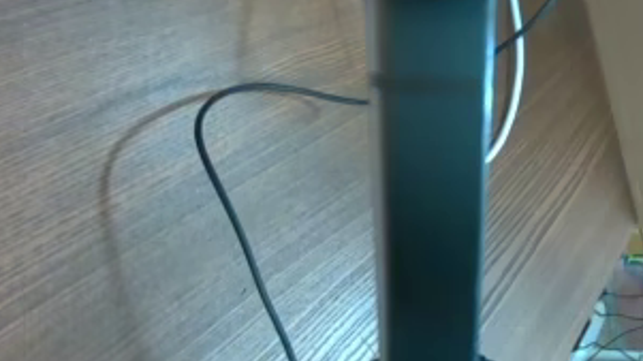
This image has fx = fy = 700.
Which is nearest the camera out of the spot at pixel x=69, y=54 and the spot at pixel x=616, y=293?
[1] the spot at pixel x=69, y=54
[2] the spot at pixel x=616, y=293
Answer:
[1] the spot at pixel x=69, y=54
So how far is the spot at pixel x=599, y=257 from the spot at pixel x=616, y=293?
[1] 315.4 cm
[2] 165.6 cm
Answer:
[2] 165.6 cm
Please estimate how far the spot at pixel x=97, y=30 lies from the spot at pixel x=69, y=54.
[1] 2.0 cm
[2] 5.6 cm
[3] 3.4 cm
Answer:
[1] 2.0 cm
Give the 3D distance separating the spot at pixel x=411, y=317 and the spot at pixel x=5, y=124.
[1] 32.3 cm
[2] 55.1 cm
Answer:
[1] 32.3 cm
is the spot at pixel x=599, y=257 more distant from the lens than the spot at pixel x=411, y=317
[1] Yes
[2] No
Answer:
[1] Yes
